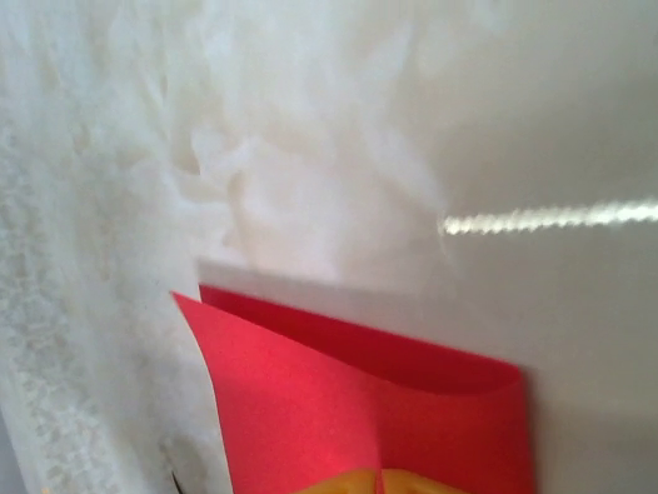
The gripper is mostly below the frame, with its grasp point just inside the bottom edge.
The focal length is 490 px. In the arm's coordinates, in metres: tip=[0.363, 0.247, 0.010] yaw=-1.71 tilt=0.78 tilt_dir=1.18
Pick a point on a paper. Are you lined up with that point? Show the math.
Paper: pixel (353, 382)
Where the gripper would land if lowered straight down: (381, 491)
Offset right in the picture ≈ -0.005 m
Offset up in the picture ≈ 0.022 m
Picture right, in the arm's axes = (cos(yaw), sin(yaw)) = (cos(-1.71), sin(-1.71)) = (-0.139, -0.990)
Picture up, in the arm's axes = (-sin(yaw), cos(yaw)) = (0.990, -0.139)
Move = offset right × picture right + offset up × picture up = -0.005 × (-0.139, -0.990) + 0.022 × (0.990, -0.139) = (0.022, 0.002) m
New position = tip + move = (0.363, 0.247) + (0.022, 0.002) = (0.385, 0.249) m
Distance to move = √(0.022² + 0.002²) = 0.022 m
Lined up (within 0.02 m)? 0.022 ≥ 0.02, so no
